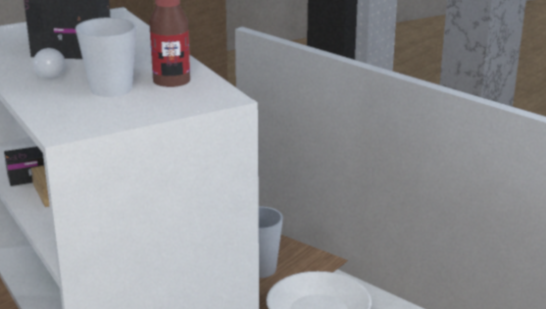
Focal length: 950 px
how much further back is pixel (9, 226) compared to the bottle located at (170, 41)
Give it in feet.
1.2 feet
From where the camera sits, does the cup located at (108, 54) lie nearer than the plate located at (319, 301)? Reply YES or NO.
YES
Need depth of pixel (535, 231) from the camera. Give it in feet.
5.2 feet
Give me the direct distance from the plate located at (319, 301) to pixel (163, 127). Give it in feet.
1.5 feet
Pixel (29, 272) or pixel (56, 229), farther from camera?
Pixel (29, 272)
Along the viewing direction, how far away is pixel (44, 304), in feet?
4.6 feet
Out of pixel (261, 243) and pixel (163, 127), which is closer in?
Pixel (163, 127)
If I drew a straight line from the cup located at (108, 54) to the bottle located at (170, 41), how long would it be, in feet?
0.3 feet
